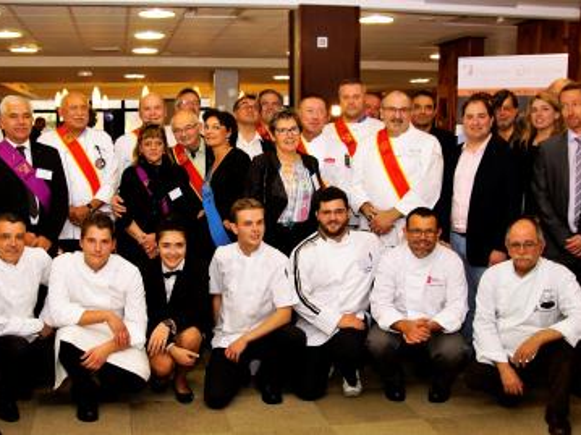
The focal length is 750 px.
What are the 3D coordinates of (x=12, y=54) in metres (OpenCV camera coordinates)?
(-4.00, -2.35, 10.55)

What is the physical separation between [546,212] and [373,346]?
1132 millimetres

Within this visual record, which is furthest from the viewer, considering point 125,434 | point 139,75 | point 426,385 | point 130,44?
point 139,75

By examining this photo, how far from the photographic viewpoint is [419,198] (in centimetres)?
398

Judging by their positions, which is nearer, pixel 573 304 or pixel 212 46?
pixel 573 304

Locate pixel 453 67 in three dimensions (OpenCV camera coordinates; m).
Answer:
(2.16, -1.99, 10.04)

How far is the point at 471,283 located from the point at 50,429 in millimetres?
2199

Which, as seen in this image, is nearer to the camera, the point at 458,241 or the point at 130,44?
the point at 458,241

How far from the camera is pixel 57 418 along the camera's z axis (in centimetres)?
326

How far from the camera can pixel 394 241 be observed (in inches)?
161

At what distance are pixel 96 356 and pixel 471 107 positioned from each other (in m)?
2.21

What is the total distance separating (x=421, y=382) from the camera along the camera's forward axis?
12.5 feet

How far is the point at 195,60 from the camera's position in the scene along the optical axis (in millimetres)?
11601

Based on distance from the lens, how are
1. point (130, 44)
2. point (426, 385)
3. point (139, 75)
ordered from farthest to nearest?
1. point (139, 75)
2. point (130, 44)
3. point (426, 385)

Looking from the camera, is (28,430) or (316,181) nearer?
(28,430)

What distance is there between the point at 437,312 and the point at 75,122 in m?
2.16

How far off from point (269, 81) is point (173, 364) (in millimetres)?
11529

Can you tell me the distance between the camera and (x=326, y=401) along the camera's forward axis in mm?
3526

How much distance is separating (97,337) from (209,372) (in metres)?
0.55

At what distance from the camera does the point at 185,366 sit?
3.49m

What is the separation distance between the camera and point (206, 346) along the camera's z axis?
13.8ft

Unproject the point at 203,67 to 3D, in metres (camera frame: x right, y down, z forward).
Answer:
(-1.40, -2.42, 11.95)

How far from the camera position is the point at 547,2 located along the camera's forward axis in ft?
23.0
